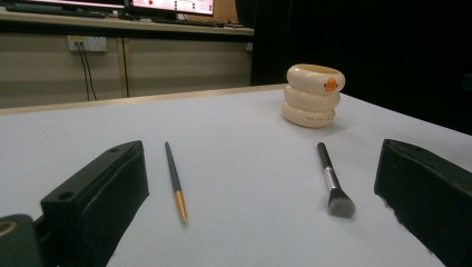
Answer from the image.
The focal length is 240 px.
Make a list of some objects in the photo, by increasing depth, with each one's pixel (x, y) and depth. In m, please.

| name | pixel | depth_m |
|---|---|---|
| black makeup brush | [340, 204] | 0.233 |
| thin paintbrush | [175, 179] | 0.256 |
| cream stacked ring container | [312, 91] | 0.406 |
| white power socket | [90, 43] | 1.261 |

